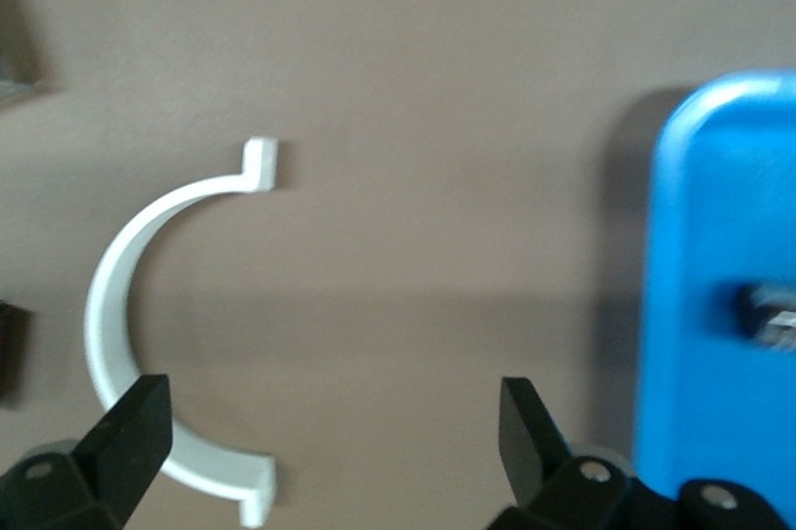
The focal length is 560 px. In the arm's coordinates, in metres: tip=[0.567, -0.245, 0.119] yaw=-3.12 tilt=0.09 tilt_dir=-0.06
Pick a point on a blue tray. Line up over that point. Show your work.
Blue tray: at (733, 409)
Spot straight below the gripper: (371, 295)
Offset right in the image ≈ 0.180 m
Offset up in the image ≈ -0.058 m
Image right, in the arm's axes = (cos(yaw), sin(yaw)) = (cos(-3.12), sin(-3.12)) = (-1.000, -0.022)
Image up, in the arm's axes = (-sin(yaw), cos(yaw)) = (0.022, -1.000)
Move = offset right * image right + offset up * image up = 0.180 * (-1.000, -0.022) + (-0.058) * (0.022, -1.000) = (-0.181, 0.054) m
New position = tip + move = (0.567, -0.245) + (-0.181, 0.054) = (0.386, -0.191) m
Length of the move = sqrt((-0.181)^2 + 0.054^2) = 0.189 m
Lined up already (within 0.02 m)? 0.189 >= 0.02, so no
